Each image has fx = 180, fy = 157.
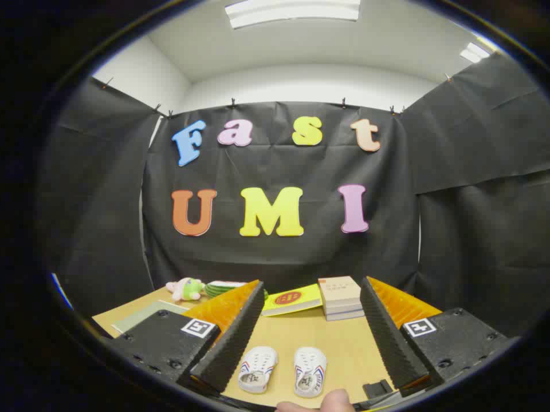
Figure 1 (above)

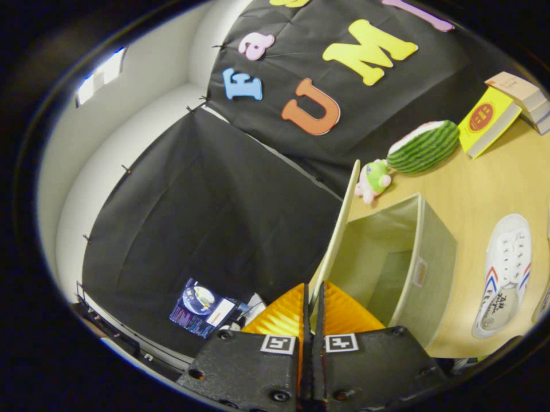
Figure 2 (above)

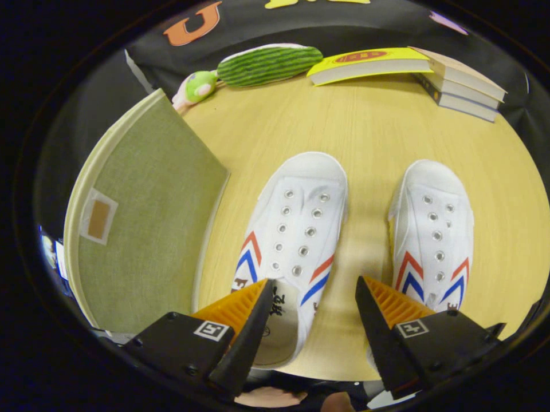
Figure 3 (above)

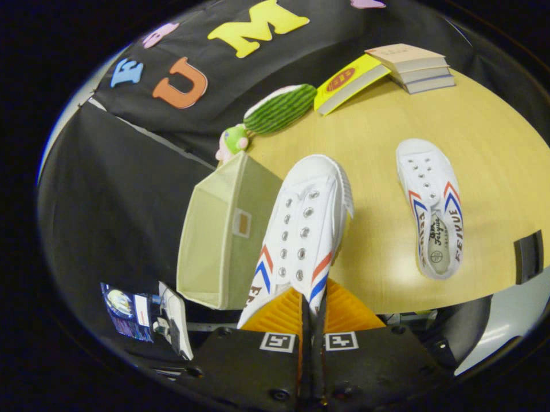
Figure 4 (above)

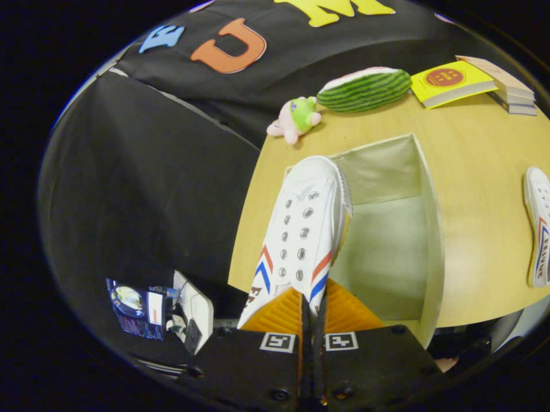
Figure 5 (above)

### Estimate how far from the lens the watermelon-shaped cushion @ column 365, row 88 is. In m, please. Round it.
0.34 meters, roughly.

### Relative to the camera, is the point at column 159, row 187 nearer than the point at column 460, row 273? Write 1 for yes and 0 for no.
0

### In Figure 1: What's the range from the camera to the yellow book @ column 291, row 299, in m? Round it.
Maybe 0.67 meters.

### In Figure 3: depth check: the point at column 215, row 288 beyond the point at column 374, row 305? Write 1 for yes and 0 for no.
1

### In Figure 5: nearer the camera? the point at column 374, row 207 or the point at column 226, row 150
Going with the point at column 374, row 207.

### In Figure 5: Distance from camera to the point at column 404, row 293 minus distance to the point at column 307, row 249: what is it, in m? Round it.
Just about 0.09 meters.

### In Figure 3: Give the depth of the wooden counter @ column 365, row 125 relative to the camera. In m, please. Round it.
Somewhere near 0.23 meters.

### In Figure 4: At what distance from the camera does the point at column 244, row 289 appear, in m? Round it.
Its depth is about 0.23 meters.

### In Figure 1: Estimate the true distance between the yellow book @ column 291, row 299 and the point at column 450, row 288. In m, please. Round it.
0.76 meters

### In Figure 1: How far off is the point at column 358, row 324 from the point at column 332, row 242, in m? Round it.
Close to 0.50 meters.

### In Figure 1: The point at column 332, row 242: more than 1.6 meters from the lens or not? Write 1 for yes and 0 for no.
0

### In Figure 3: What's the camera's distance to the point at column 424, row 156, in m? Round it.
Looks like 0.17 meters.

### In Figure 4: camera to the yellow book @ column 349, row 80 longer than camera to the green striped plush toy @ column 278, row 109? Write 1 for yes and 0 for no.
0

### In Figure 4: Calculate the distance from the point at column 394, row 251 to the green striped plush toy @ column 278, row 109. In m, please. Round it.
Roughly 0.55 meters in a straight line.

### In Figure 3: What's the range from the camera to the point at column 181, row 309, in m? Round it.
I'd estimate 0.17 meters.

